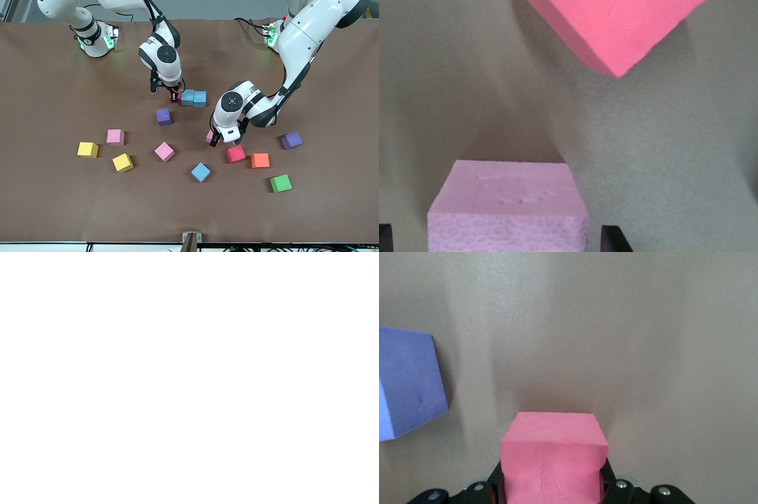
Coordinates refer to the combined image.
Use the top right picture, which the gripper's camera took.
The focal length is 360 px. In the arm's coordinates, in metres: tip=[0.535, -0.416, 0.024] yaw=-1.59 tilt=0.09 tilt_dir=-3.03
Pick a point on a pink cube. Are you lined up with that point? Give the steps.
Pink cube: at (506, 240)
Spot straight below the gripper: (496, 245)
Offset right in the picture ≈ 0.006 m
Offset up in the picture ≈ 0.020 m
Picture right, in the arm's axes = (cos(yaw), sin(yaw)) = (cos(-1.59), sin(-1.59)) = (-0.019, -1.000)
Picture up, in the arm's axes = (-sin(yaw), cos(yaw)) = (1.000, -0.019)
Move = offset right × picture right + offset up × picture up = 0.006 × (-0.019, -1.000) + 0.020 × (1.000, -0.019) = (0.020, -0.006) m
Goal = tip + move = (0.535, -0.416) + (0.020, -0.006) = (0.555, -0.422) m
Distance to move = √(0.020² + (-0.006)²) = 0.021 m
Lined up (within 0.02 m)? 0.021 ≥ 0.02, so no
